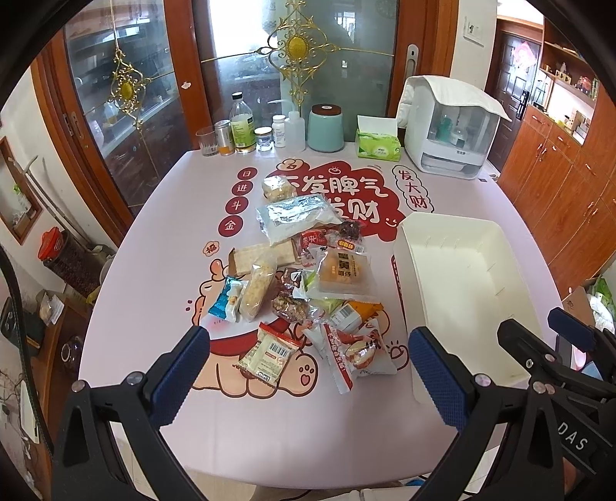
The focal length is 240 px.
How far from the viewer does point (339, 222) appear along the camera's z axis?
0.436 m

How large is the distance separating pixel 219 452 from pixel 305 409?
147 mm

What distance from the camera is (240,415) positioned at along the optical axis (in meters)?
0.275

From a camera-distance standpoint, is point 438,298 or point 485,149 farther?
point 485,149

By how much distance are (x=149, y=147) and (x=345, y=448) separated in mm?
1137

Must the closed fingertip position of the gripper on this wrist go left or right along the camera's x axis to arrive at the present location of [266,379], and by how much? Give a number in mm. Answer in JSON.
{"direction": "left", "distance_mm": 55}

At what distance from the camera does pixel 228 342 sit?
341 mm

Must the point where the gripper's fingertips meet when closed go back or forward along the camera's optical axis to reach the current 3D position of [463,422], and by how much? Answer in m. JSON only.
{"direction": "back", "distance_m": 0.079}

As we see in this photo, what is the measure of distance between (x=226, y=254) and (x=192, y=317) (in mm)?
139

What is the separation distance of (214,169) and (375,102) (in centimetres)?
56.0

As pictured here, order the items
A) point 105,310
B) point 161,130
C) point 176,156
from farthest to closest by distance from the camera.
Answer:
1. point 176,156
2. point 161,130
3. point 105,310

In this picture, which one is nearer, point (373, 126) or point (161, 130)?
point (373, 126)

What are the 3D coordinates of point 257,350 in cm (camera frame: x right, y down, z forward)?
(-6.9, 12.7, 31.5)

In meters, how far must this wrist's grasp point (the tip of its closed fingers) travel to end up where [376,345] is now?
0.191

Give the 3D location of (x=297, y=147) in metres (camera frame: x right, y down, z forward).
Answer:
(-0.027, -0.349, 0.666)

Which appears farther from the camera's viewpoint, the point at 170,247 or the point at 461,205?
the point at 461,205

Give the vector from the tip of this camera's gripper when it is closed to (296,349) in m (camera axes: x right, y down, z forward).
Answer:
(-0.015, 0.094, 0.199)

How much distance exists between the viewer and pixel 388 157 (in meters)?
0.631

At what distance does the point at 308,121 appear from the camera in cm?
64.1

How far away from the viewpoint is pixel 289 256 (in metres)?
0.421

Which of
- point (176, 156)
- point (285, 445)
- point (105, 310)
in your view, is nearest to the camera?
point (285, 445)

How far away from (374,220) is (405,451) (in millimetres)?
442

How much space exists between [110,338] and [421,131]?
2.915 ft

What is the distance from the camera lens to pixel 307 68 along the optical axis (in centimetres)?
53.5

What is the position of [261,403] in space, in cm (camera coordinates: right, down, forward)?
(-6.3, 20.0, 28.7)

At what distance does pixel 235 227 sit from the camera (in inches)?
19.09

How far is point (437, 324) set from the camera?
0.346m
